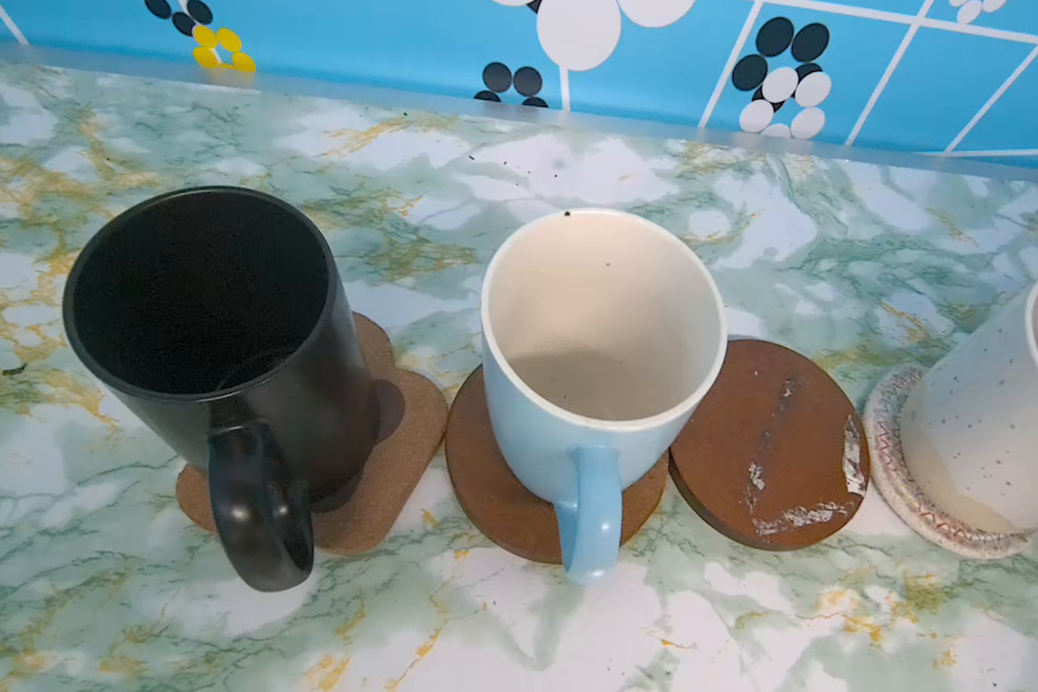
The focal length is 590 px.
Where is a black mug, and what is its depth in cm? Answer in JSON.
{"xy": [204, 302], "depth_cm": 23.3}
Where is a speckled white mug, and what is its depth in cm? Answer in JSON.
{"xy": [1025, 395], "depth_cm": 23.3}
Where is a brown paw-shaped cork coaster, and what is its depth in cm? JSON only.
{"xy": [351, 519], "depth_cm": 26.4}
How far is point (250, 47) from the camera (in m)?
0.40
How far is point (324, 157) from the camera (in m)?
0.36
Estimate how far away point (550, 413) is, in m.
0.18
